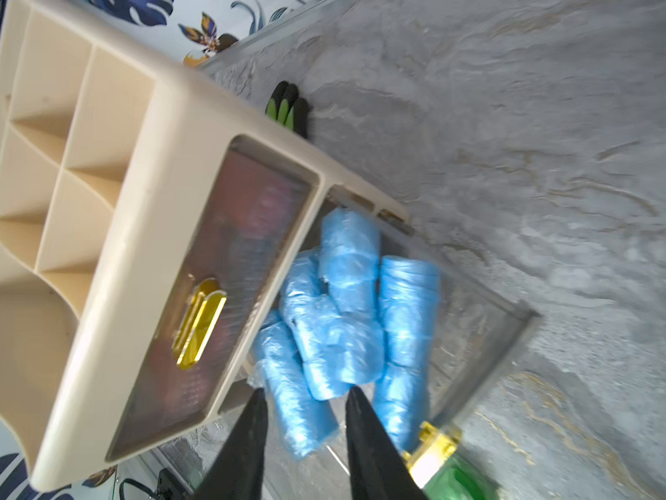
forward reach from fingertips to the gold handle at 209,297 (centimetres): 5.3
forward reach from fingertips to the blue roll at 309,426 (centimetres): 6.4
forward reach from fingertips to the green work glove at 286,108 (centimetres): 36.7
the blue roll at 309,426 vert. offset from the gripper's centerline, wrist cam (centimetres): down by 11.2
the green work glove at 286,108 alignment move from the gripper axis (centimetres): left by 3.5, up by 7.3
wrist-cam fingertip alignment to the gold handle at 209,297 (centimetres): left by 5.2, up by 0.2
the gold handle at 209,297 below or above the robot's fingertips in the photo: above
